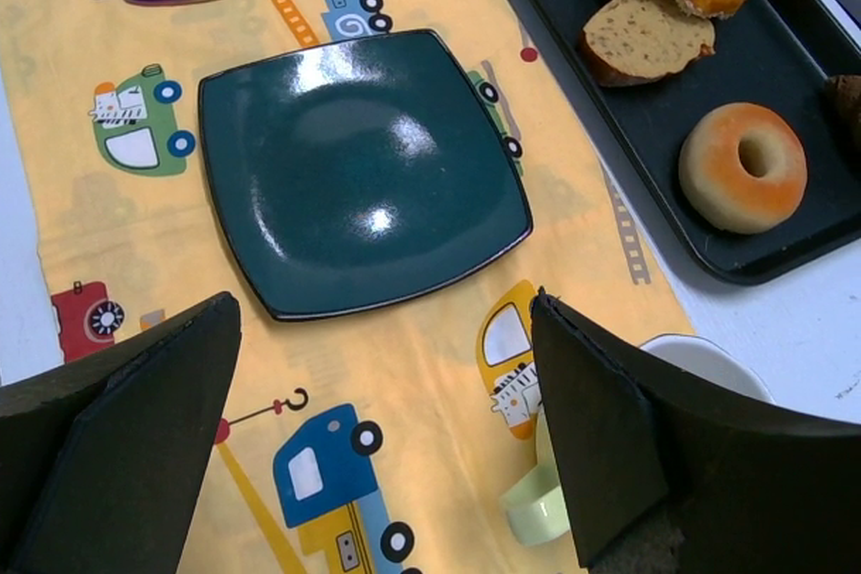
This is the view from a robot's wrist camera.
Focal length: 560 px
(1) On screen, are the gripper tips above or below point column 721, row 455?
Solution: In the camera image, the gripper tips are above point column 721, row 455.
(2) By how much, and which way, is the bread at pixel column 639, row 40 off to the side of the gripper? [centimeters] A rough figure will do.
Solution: Estimate: 18 cm right.
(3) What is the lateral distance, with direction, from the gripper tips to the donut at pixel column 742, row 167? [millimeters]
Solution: Probably 238 mm right.
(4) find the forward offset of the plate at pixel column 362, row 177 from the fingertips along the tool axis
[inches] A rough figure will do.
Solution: Around 7 in forward.
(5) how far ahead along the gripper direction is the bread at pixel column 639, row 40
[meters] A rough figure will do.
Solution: About 0.30 m along the axis.
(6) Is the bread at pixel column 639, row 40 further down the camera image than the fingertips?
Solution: No.
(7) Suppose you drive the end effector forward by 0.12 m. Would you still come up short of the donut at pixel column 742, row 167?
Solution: Yes
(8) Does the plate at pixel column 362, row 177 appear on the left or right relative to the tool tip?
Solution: Confirmed: left.
